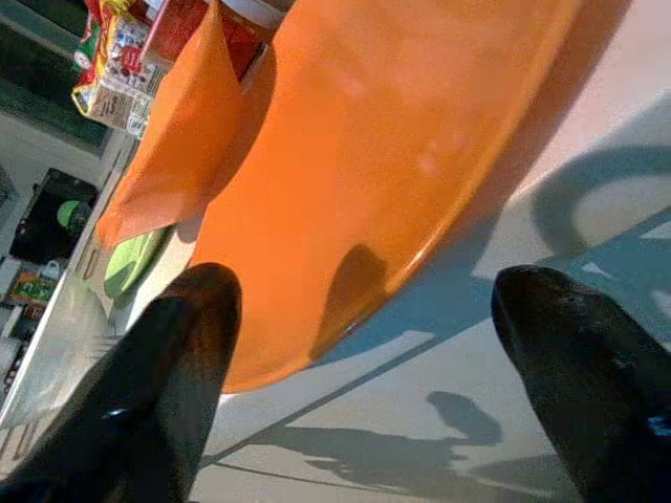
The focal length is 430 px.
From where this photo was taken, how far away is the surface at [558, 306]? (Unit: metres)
Roughly 0.078 metres
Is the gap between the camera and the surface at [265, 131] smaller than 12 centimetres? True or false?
False
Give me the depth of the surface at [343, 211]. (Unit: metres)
Roughly 0.143 metres
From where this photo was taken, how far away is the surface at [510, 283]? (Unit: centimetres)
Roughly 9.5 centimetres
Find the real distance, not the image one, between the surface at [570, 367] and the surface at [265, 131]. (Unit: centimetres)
Roughly 21.0 centimetres
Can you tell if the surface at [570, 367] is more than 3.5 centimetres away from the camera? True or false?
True
